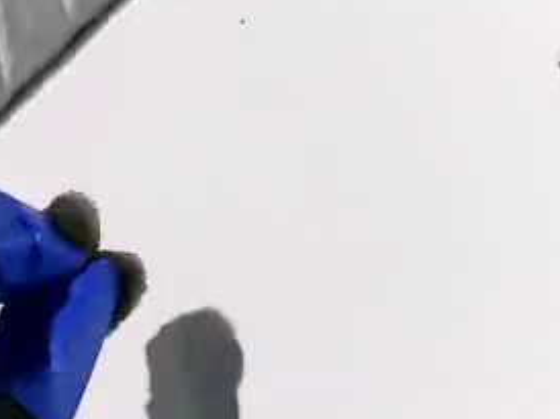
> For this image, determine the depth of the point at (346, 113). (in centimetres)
15.5
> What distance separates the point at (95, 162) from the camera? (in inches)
7.6
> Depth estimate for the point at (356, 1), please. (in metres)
0.160
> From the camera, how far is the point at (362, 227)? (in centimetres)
14.8
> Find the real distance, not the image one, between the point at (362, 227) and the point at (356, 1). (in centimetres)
4.1
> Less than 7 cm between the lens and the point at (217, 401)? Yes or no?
no
